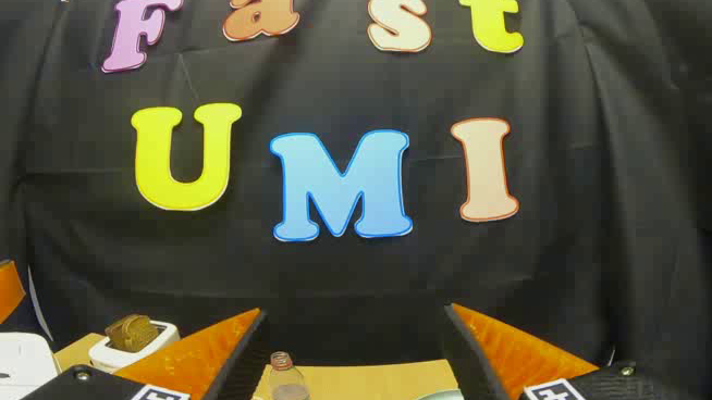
The surface at <493, 24> is how far from the camera? Round it.

91 cm

How far is the surface at <427, 363> from me, looking through this camera? Round it.

72 cm

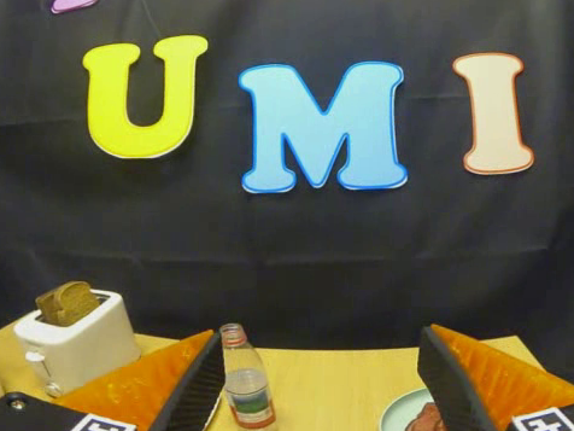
The small bottle at pixel <249, 382> is how far from the camera? Round it.

43 cm

How far is the wooden table at pixel <327, 418> from me, looking through this camera? Round it.

50 cm

